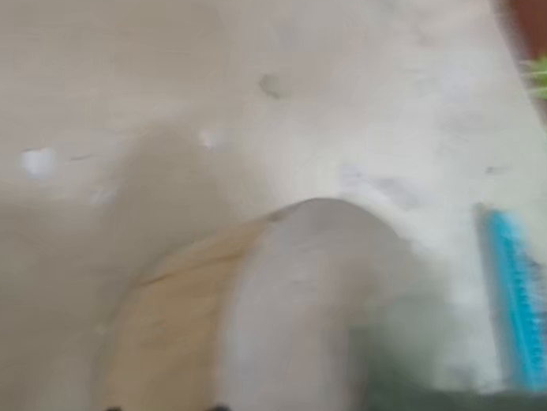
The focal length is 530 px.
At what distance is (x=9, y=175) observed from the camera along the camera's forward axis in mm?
135

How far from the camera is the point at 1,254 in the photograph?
0.422ft

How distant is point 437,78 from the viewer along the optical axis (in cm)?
37.4

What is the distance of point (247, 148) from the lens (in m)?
0.213

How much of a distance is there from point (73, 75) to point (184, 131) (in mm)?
46

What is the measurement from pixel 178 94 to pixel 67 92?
4.7 centimetres

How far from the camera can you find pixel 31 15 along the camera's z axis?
0.152m

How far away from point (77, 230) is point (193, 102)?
7.1 cm

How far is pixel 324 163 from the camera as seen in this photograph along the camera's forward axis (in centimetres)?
24.9

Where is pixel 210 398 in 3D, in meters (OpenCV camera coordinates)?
(-0.014, 0.035, 0.109)

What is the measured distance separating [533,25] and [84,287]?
1.859 ft

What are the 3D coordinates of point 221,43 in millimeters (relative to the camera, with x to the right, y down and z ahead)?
(-23, -64, 219)

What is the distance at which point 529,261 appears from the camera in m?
0.390

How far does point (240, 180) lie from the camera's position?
8.07 inches

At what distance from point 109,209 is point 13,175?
31 millimetres

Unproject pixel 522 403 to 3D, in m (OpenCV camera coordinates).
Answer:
(0.046, 0.035, 0.121)

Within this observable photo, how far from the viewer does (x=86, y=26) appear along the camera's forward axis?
0.168 m

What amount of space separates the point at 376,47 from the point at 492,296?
145 millimetres
